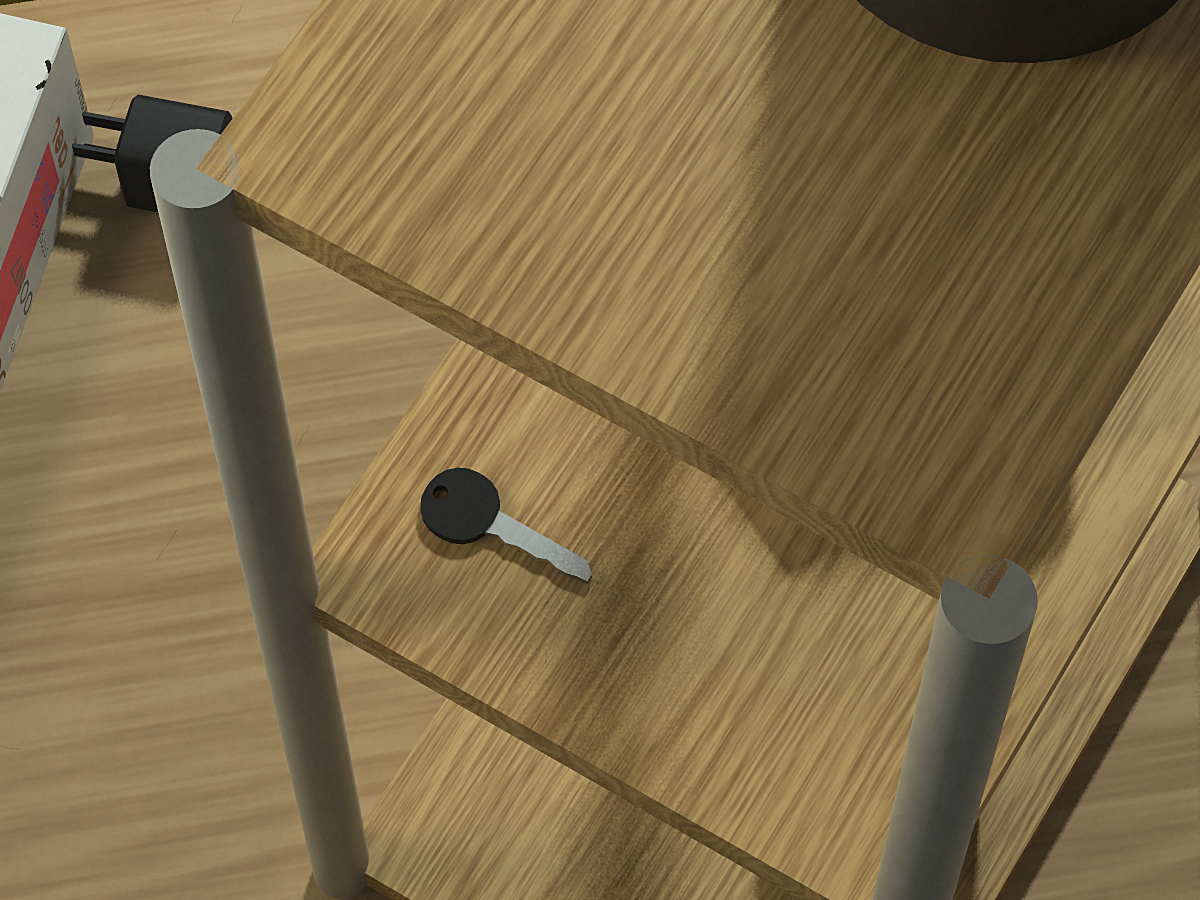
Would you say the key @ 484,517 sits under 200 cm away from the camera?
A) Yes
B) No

A

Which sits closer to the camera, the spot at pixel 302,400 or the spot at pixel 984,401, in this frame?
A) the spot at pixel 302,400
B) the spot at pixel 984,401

B

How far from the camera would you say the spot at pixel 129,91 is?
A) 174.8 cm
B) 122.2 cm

B

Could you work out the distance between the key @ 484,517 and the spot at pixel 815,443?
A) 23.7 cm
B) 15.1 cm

A

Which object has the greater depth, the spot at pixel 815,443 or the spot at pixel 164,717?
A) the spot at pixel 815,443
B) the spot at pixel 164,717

B

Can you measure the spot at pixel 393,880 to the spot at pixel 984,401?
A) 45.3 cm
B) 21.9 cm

A

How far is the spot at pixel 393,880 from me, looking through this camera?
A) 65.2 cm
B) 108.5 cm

B

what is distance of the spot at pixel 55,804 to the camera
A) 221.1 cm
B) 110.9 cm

B

